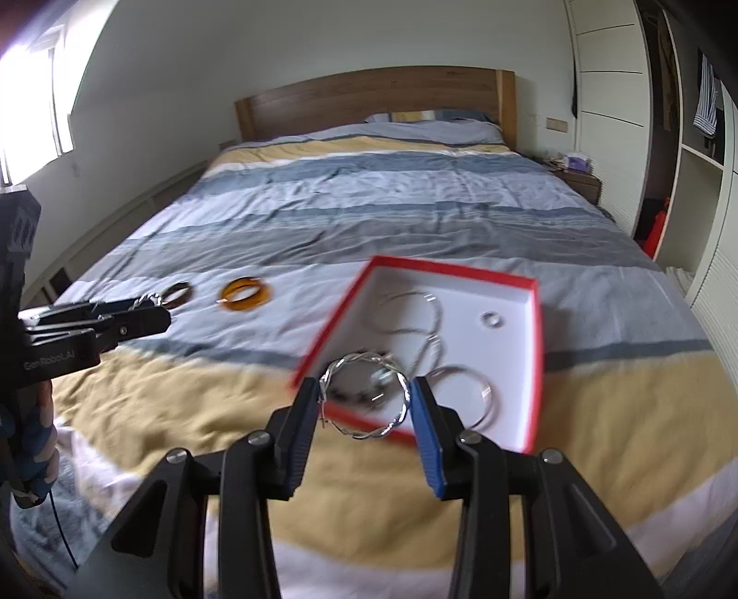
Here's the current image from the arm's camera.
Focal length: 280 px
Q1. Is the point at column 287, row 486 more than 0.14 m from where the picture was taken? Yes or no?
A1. No.

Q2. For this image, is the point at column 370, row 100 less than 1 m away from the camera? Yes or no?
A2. No.

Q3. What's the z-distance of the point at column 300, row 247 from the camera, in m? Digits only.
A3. 0.493

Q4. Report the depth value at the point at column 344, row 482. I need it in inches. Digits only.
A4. 7.6

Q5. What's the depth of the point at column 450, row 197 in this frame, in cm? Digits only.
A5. 61.6

